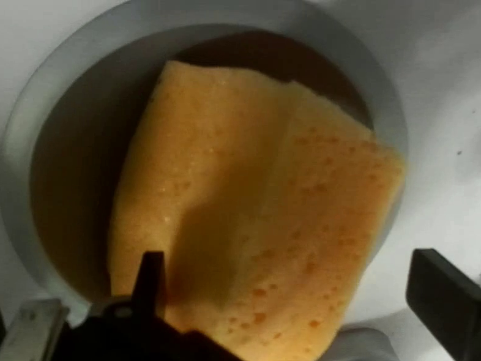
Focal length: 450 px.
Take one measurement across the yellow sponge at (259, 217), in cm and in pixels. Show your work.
Actual size ≈ 9.4 cm
Edge pixels: (126, 157), (365, 265)
Size in the image = sqrt((365 - 126)^2 + (265 - 157)^2) = 262 px
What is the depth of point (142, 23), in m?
0.146
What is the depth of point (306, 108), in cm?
13.9
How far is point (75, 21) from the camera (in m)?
0.146
